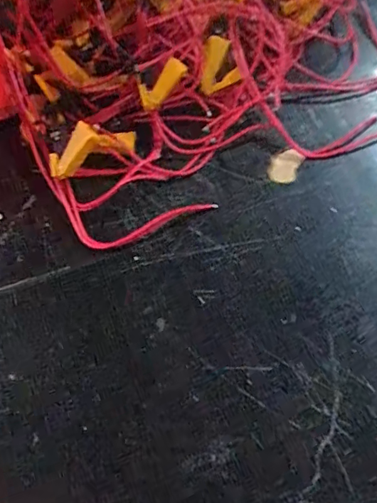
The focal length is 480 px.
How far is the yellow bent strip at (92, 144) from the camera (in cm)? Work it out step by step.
Opposite edges: (48, 164), (135, 133)
Real size ~ 6.6 cm
Size in pixels = sqrt((135 - 48)**2 + (164 - 133)**2) = 92 px
Distance from the camera = focal length * real size / size in pixels = 480 * 6.6 / 92 = 34.4 cm
